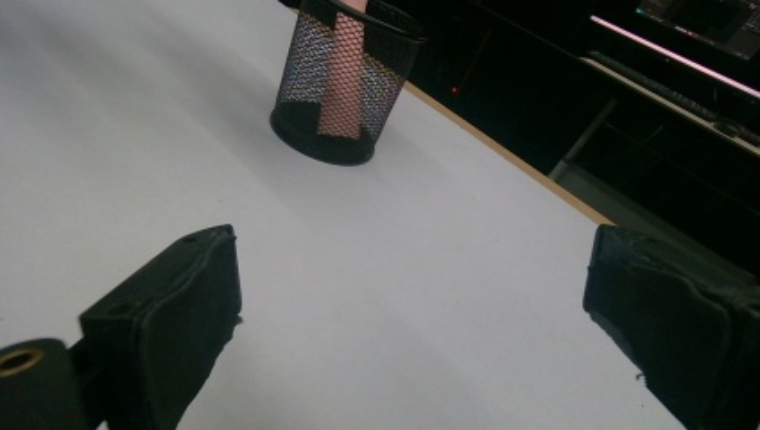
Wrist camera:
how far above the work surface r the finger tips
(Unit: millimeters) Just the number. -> 74
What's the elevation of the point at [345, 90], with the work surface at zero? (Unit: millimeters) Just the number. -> 53
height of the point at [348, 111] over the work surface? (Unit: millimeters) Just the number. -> 41
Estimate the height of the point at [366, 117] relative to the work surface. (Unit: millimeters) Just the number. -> 39
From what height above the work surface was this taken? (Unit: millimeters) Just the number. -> 136
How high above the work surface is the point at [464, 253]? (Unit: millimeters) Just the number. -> 0
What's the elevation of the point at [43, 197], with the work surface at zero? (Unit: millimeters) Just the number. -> 0
